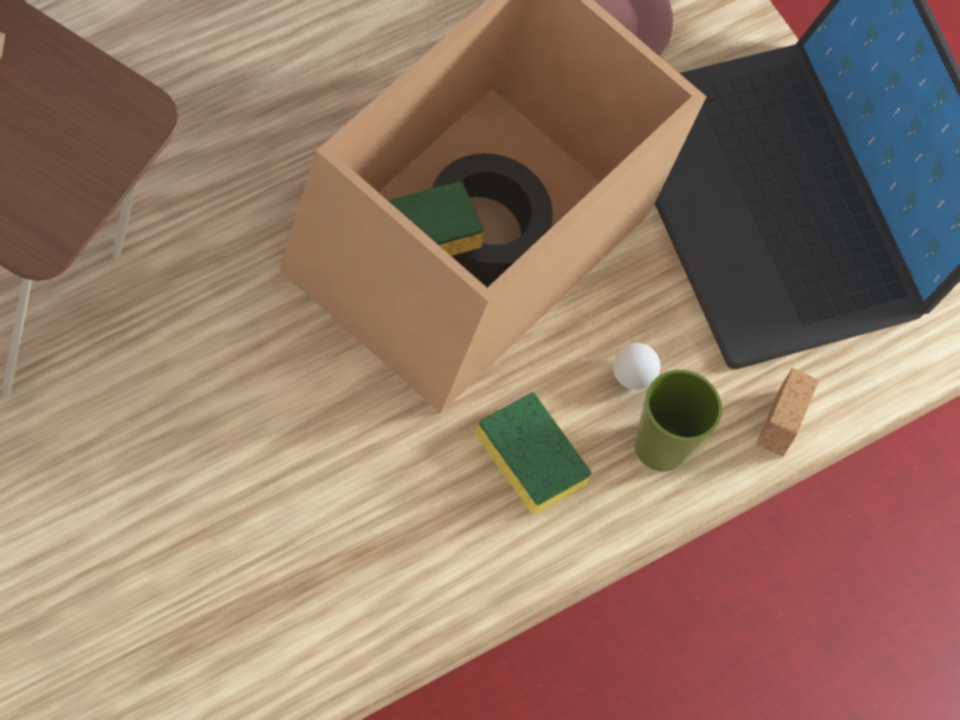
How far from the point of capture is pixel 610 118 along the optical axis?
342.4cm

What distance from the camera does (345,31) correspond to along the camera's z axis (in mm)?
3531

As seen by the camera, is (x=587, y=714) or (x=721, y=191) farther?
(x=587, y=714)

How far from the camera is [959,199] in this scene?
3429 millimetres

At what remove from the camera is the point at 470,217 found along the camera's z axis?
11.038ft

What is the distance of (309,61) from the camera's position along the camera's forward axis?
3509mm

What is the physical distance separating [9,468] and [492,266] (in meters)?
0.478

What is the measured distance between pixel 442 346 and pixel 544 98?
31.7cm

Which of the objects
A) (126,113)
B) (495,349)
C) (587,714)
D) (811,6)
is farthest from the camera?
(811,6)

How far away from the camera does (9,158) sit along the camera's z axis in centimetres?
309.8

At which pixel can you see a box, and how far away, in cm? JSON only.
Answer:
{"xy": [787, 412], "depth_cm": 338.2}

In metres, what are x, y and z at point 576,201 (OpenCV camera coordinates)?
(0.090, -0.148, 3.493)

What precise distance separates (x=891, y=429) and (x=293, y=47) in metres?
0.665

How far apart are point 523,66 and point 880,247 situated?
1.249ft

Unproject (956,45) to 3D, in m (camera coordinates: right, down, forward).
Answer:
(0.567, -0.374, 4.444)

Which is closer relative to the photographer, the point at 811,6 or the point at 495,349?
the point at 495,349

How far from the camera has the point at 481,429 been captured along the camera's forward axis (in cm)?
334.9

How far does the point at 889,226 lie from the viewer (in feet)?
11.567

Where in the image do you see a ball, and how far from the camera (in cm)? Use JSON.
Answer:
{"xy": [636, 366], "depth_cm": 338.4}
